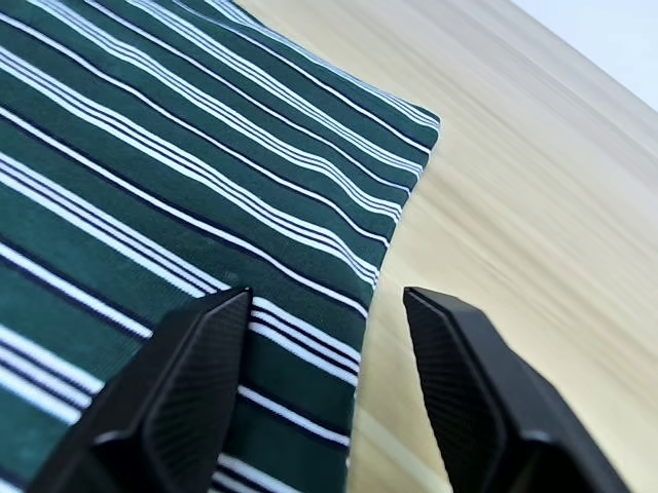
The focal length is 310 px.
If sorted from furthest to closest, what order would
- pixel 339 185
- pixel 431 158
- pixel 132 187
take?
pixel 431 158 → pixel 339 185 → pixel 132 187

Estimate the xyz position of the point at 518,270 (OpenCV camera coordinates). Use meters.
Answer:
(0.093, 0.002, 0.154)

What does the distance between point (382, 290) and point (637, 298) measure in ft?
0.545

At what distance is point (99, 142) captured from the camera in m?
0.107

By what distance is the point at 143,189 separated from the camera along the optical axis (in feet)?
0.341

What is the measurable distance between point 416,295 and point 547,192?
170mm

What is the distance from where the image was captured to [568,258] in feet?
0.568

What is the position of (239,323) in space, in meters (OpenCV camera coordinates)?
(-0.025, 0.016, 0.087)

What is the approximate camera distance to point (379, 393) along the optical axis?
0.320 ft

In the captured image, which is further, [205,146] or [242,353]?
[205,146]

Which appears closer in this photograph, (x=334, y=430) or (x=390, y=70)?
(x=334, y=430)

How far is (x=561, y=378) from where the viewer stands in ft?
0.419

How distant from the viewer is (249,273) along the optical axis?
0.103 m

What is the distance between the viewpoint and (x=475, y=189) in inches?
6.96

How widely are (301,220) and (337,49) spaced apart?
14.8cm

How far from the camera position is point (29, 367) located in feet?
0.237

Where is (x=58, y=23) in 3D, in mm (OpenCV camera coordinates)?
(-114, -102, 127)

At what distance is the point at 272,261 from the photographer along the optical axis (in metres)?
0.107

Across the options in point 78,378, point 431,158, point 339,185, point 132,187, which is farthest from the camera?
point 431,158

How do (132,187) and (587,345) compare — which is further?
(587,345)

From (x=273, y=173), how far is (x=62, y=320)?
0.084 m

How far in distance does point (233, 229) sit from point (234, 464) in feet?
0.228

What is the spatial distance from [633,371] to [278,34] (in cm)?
25.6
